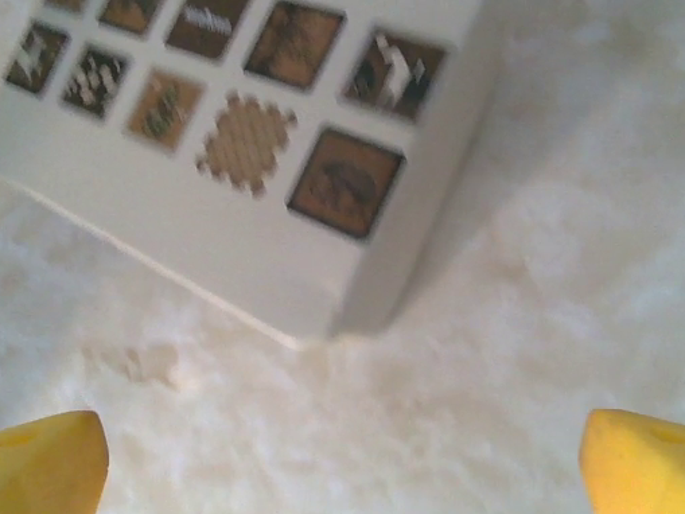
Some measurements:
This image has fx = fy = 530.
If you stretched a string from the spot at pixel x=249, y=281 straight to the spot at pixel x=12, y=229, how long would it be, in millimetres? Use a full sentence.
The estimated distance from the spot at pixel x=12, y=229 to the spot at pixel x=249, y=281 is 270 mm.
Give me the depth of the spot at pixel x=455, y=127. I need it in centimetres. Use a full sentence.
The distance from the camera to the spot at pixel x=455, y=127 is 23.6 cm.
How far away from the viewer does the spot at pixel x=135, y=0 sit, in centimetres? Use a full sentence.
Looking through the camera, the spot at pixel x=135, y=0 is about 26.6 cm away.
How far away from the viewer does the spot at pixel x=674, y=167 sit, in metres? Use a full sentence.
From the viewpoint of this photo, the spot at pixel x=674, y=167 is 0.248 m away.
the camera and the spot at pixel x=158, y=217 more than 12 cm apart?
Yes.
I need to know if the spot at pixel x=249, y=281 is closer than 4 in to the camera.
No.
